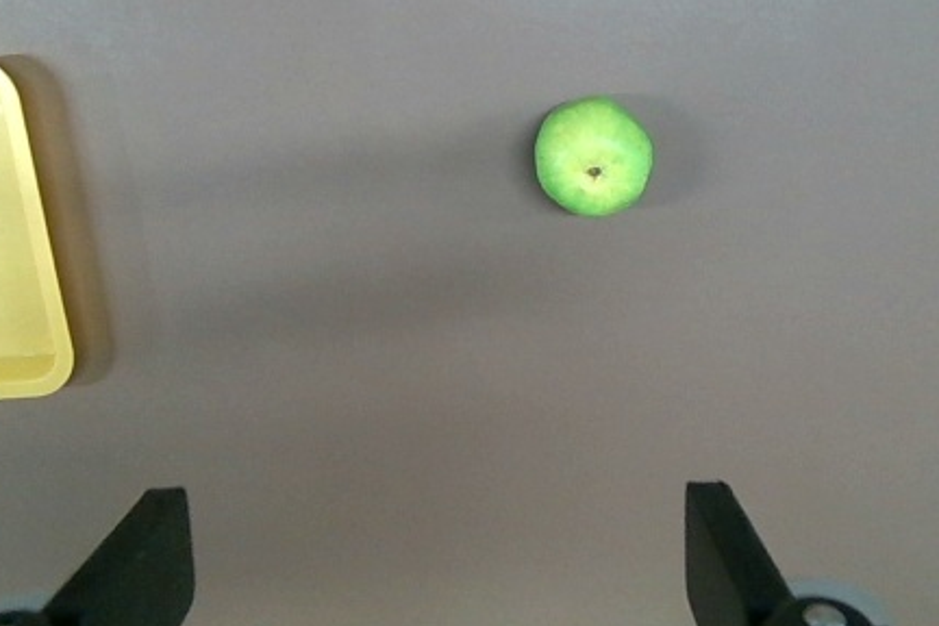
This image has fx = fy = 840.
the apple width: 7 centimetres
